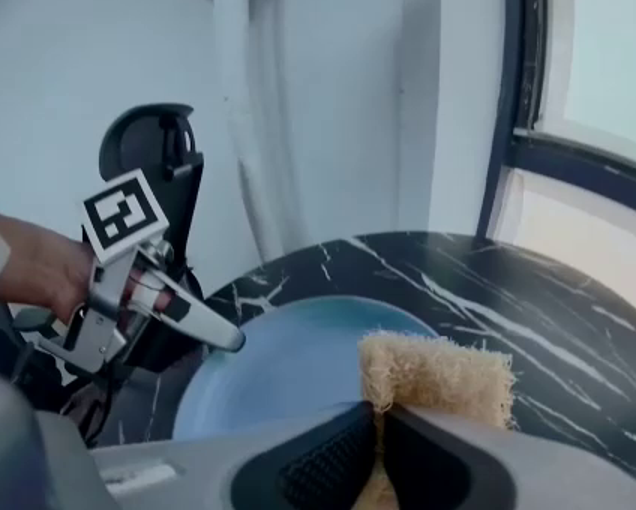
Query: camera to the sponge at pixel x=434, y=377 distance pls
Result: approximately 8.3 cm
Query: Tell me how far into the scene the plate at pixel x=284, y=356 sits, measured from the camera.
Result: approximately 23.6 cm
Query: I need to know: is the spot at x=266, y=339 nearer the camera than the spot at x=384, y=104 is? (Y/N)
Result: Y
